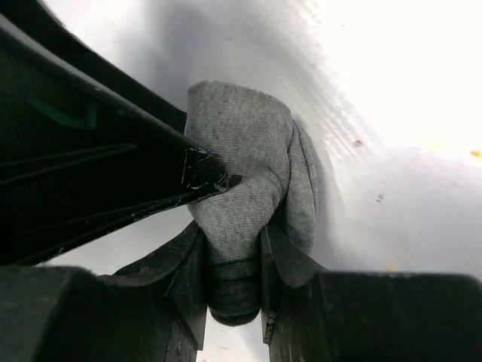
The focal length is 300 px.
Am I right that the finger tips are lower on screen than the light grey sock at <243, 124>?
Yes
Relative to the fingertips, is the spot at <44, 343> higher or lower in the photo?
Lower
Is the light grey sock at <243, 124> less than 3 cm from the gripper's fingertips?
No
